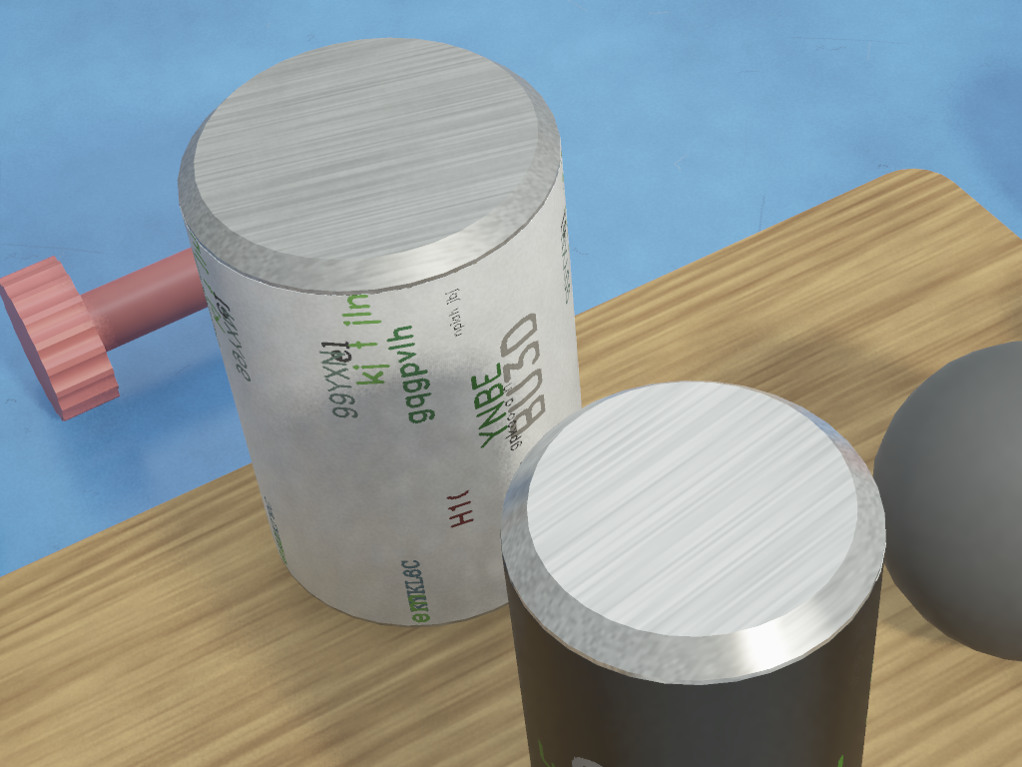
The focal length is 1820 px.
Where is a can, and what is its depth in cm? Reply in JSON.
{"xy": [387, 312], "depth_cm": 32.8}
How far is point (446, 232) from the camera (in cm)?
32.7
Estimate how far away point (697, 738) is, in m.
0.243
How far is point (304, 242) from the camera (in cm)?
32.8
